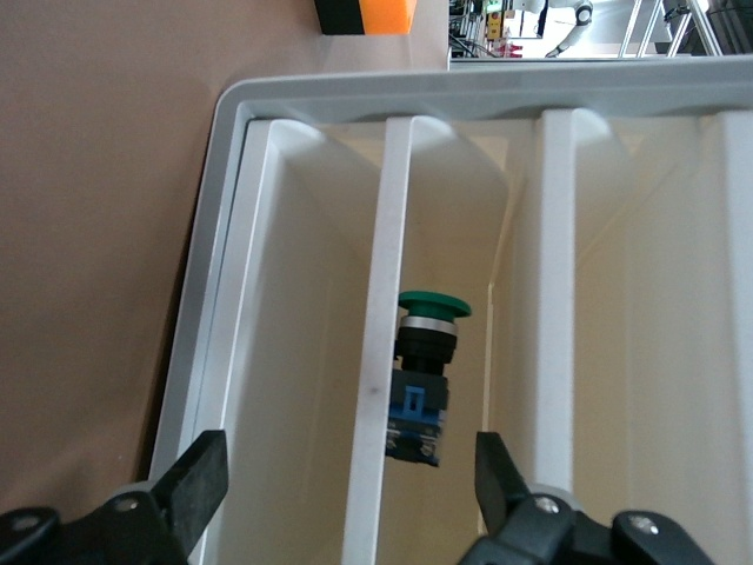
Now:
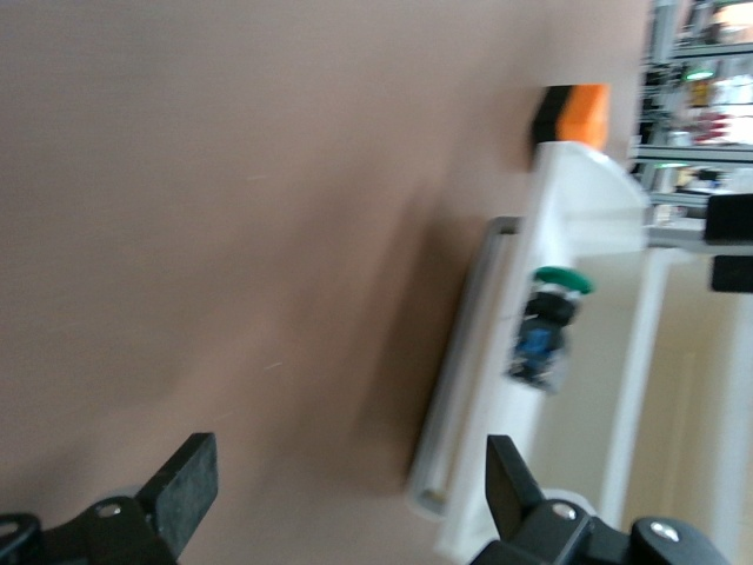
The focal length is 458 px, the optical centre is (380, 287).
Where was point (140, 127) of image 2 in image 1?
out of view
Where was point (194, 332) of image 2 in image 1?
out of view
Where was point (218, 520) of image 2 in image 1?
out of view
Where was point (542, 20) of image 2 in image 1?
out of view
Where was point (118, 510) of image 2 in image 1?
on the gripper
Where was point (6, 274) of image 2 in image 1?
out of view
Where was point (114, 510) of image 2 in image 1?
on the gripper
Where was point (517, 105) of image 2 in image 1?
out of view
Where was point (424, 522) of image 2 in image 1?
out of view
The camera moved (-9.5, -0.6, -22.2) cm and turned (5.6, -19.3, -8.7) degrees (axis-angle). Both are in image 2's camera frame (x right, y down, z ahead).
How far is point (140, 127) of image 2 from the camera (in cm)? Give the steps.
Match in image 1: out of view, so can't triangulate
Depth ≈ 15.8 cm
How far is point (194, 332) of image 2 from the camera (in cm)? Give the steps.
Match in image 1: out of view, so can't triangulate
Depth ≈ 19.3 cm
